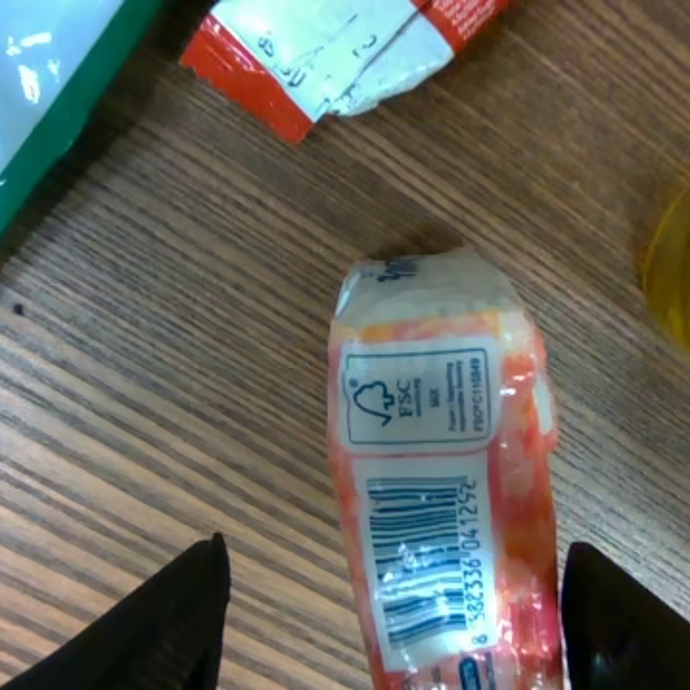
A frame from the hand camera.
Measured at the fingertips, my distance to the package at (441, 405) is 36mm.
